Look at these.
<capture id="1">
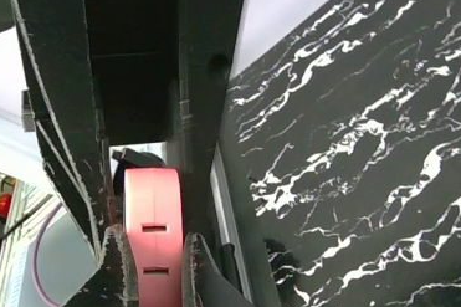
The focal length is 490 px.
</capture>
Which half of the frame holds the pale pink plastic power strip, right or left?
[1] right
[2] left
[2]
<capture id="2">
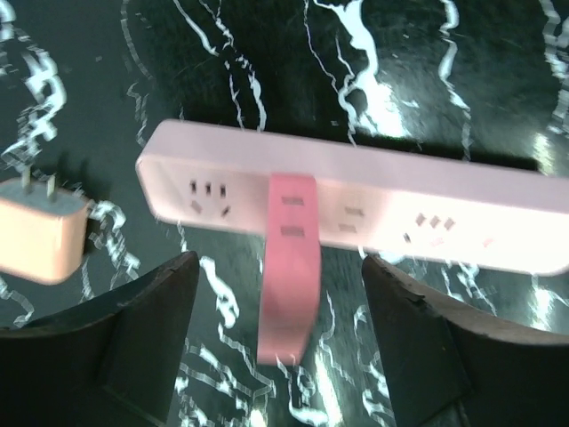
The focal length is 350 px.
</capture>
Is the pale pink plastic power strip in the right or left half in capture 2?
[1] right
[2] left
[1]
